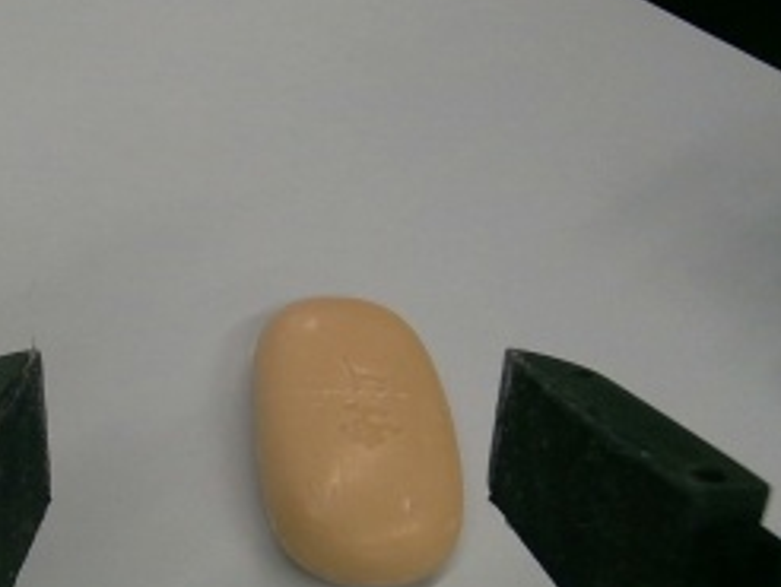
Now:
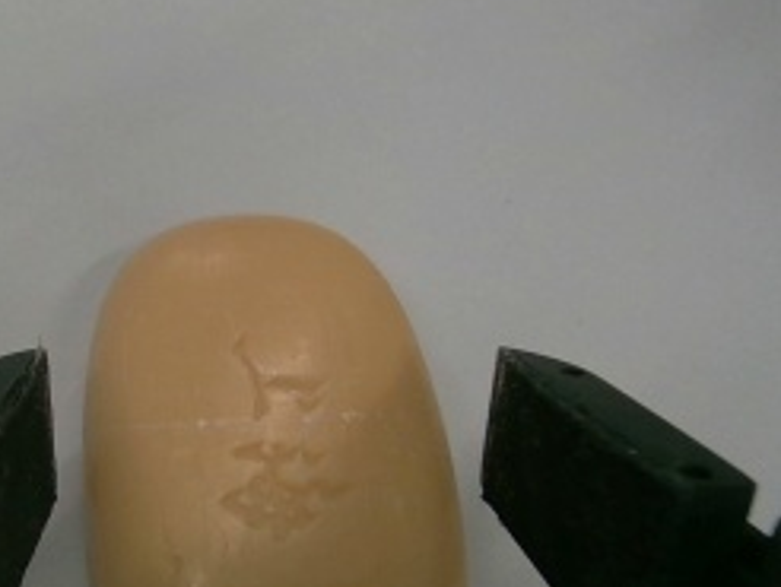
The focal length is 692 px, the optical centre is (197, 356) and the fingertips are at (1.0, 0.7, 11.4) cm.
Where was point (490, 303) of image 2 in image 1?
[488, 351]
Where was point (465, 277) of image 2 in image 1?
[470, 340]
